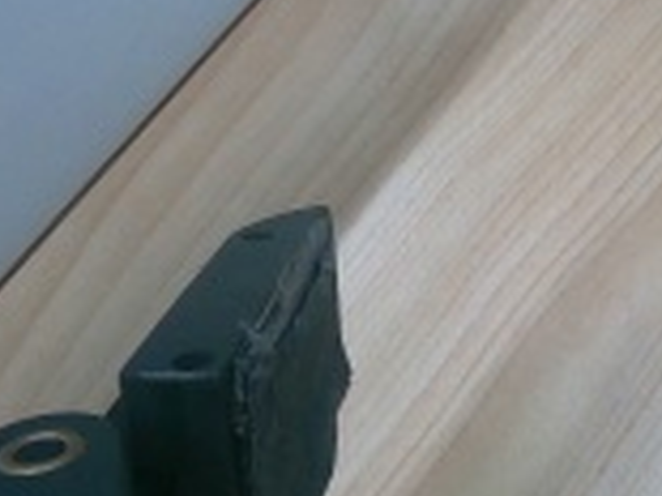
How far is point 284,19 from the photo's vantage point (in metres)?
0.202

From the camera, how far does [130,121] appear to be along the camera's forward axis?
185 millimetres

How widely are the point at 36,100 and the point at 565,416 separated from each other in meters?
0.103

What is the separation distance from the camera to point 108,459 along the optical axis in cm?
7.4

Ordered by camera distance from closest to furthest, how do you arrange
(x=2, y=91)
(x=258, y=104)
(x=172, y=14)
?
1. (x=2, y=91)
2. (x=172, y=14)
3. (x=258, y=104)

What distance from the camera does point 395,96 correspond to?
194mm

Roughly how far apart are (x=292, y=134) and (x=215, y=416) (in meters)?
0.122

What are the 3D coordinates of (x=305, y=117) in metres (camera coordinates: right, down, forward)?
(-0.004, -0.026, 0.193)

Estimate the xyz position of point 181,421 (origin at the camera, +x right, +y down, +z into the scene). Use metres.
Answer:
(-0.011, 0.014, 0.076)

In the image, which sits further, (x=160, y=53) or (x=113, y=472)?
(x=160, y=53)

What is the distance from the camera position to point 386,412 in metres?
0.169

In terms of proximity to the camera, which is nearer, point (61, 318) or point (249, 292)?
point (249, 292)

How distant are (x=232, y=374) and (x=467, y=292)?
0.106 metres

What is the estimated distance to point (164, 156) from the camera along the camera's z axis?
0.192 meters

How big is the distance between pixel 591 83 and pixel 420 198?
0.148 feet

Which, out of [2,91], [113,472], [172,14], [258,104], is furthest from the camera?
[258,104]

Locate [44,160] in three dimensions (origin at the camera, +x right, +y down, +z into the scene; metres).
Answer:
(-0.046, -0.014, 0.167)

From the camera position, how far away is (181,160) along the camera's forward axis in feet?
0.629

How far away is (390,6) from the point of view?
0.662ft

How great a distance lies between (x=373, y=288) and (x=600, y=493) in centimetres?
5.7

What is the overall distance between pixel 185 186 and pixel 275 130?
0.068 ft

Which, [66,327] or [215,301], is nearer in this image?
[215,301]

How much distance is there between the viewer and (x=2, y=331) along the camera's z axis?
181 mm
